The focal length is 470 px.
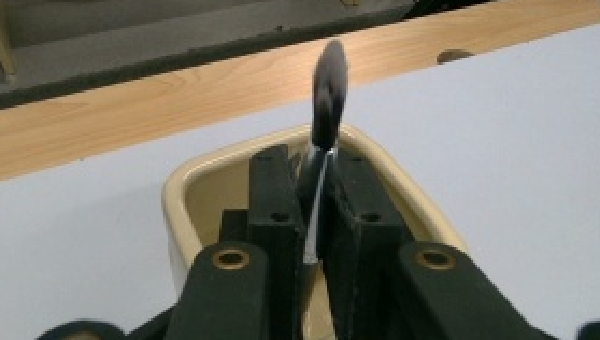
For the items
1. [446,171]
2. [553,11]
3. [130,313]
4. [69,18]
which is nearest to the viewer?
[130,313]

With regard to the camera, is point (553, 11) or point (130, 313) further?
point (553, 11)

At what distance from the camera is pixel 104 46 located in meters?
1.396

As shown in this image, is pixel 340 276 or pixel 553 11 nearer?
pixel 340 276

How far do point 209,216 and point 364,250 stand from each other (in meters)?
0.105

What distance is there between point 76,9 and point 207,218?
5.337 feet

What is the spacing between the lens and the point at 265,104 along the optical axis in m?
0.381

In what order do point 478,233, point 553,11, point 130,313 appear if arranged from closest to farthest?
point 130,313, point 478,233, point 553,11

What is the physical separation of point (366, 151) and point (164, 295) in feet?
0.448

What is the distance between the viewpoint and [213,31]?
1.510 m

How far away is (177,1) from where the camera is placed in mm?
1610

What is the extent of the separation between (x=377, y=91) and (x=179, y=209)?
0.262 metres

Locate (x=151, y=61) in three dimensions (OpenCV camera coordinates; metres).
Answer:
(-0.450, -0.329, 1.373)

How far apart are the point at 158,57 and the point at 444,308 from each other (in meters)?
1.445

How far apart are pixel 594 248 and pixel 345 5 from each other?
1.555 m

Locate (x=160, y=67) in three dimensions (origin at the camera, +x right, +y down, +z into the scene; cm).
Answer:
(-41.8, -30.5, 135.5)

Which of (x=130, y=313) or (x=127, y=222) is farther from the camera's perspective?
(x=127, y=222)

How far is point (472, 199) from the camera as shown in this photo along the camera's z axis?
0.310m

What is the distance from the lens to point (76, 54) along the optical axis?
135.5cm

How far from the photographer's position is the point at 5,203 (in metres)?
0.266

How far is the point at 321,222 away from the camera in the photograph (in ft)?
0.314

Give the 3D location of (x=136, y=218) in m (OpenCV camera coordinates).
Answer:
(-0.097, 0.029, 0.271)

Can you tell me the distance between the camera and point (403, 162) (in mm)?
327
